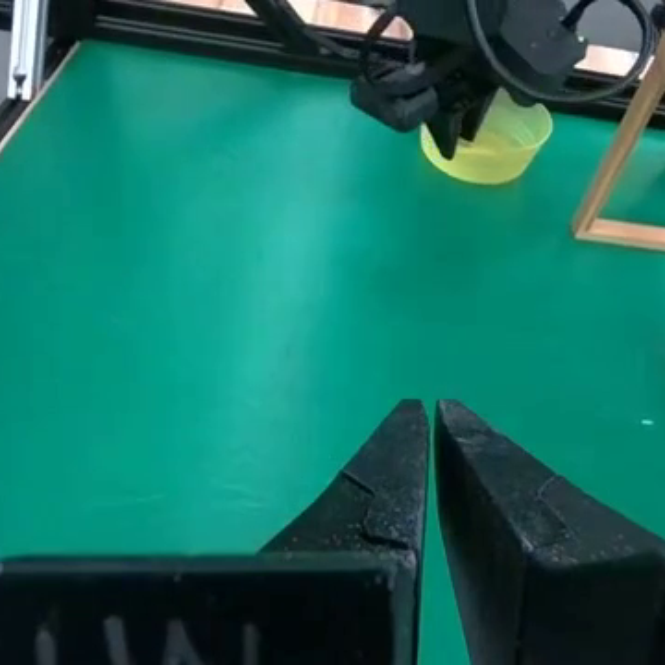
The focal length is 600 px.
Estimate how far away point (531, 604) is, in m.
0.061
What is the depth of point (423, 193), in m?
0.524
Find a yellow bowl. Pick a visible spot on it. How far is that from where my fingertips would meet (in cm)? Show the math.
Where the fingertips would meet: at (446, 435), depth ~ 10.9 cm
Yellow bowl: at (492, 159), depth ~ 52.7 cm
Ahead = object depth - fingertip depth = 52.7 - 10.9 = 41.8 cm
Right of the fingertips ~ 8.1 cm
Down from the fingertips ~ -17.0 cm
Straight-line distance = sqrt(ahead**2 + right**2 + down**2) = sqrt(41.8**2 + 8.1**2 + (-17.0)**2) = 45.8 cm
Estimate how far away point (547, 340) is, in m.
0.433
